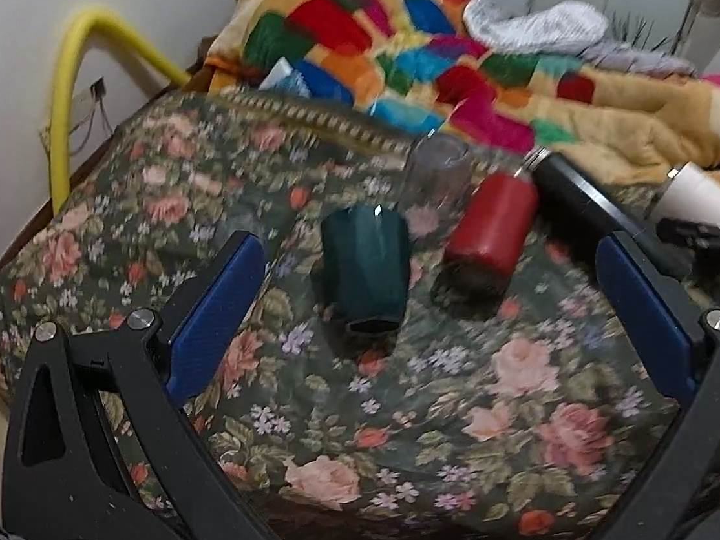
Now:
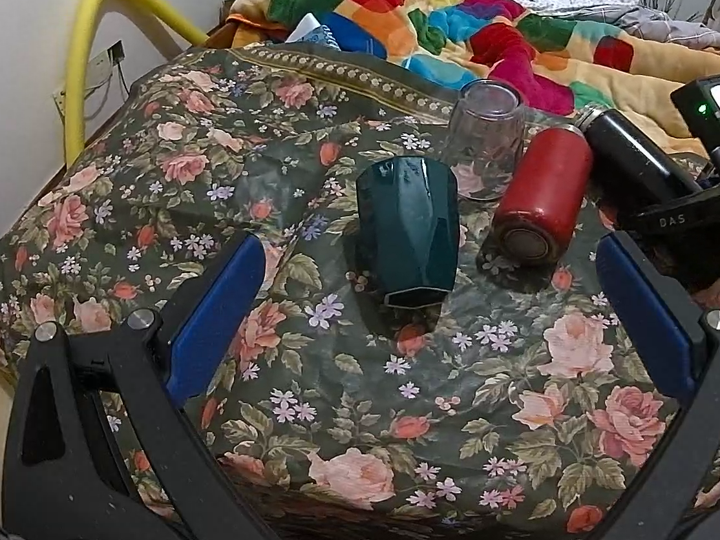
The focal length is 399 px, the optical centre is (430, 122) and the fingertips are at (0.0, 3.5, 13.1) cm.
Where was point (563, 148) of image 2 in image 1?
[508, 191]
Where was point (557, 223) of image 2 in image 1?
[499, 260]
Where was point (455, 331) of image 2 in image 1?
[410, 355]
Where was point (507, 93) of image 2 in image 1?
[452, 144]
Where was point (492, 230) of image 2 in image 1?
[444, 266]
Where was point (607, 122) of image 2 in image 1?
[552, 163]
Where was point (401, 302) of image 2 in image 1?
[361, 330]
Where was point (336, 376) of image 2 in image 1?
[307, 394]
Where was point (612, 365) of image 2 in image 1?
[557, 384]
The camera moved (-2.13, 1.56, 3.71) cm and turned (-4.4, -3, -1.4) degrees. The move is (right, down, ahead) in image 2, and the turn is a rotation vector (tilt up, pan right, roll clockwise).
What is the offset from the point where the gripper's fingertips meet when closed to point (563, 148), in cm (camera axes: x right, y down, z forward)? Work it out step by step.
In image 1: (508, 191)
Lens distortion: too large to triangulate
Estimated depth ≈ 30.6 cm
Right of the camera ≈ 10.6 cm
Down from the camera ≈ 2.1 cm
Offset = (right, down, depth) - fingertips = (10.6, 2.1, 30.6) - (0.0, 3.5, 13.1) = (10.6, -1.4, 17.5) cm
Between the fingers? no
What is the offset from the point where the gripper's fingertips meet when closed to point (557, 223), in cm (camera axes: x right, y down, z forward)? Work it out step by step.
In image 1: (499, 260)
Lens distortion: too large to triangulate
Estimated depth ≈ 25.4 cm
Right of the camera ≈ 8.6 cm
Down from the camera ≈ 6.9 cm
Offset = (right, down, depth) - fingertips = (8.6, 6.9, 25.4) - (0.0, 3.5, 13.1) = (8.6, 3.4, 12.3) cm
Between the fingers? no
